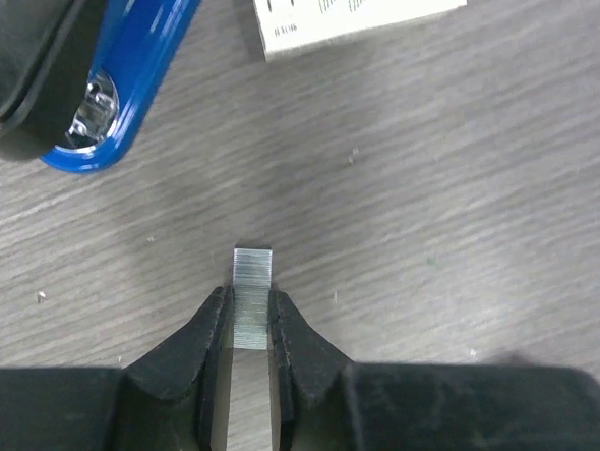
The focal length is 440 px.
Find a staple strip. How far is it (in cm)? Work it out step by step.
Position in the image: (250, 290)
Edge pixels: (252, 248), (252, 349)
Span in the image = 349 - 248 = 101 px
Actual span ≈ 3.5 cm
Depth = focal length · actual span / span in the image = 440 · 3.5 / 101 = 15.2 cm
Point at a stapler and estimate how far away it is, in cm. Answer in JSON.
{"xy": [134, 92], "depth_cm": 13.3}
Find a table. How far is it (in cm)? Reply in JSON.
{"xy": [487, 204], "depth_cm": 14.3}
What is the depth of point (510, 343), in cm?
15.3
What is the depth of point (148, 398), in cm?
4.2
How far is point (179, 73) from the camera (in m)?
0.14
